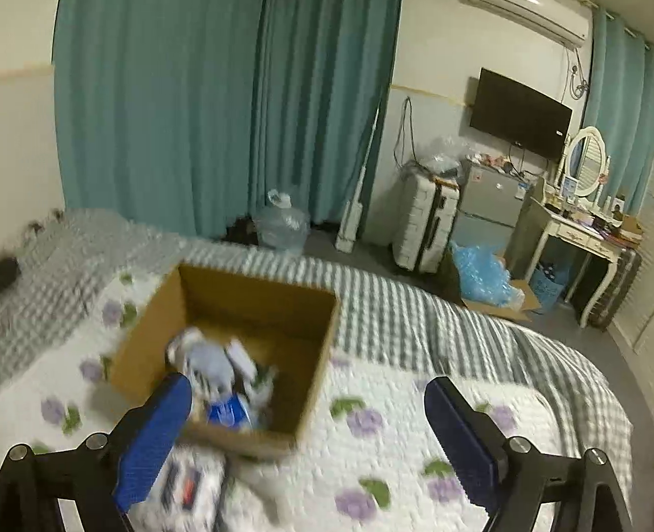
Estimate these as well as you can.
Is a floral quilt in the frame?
yep
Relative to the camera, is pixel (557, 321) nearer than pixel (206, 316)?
nope
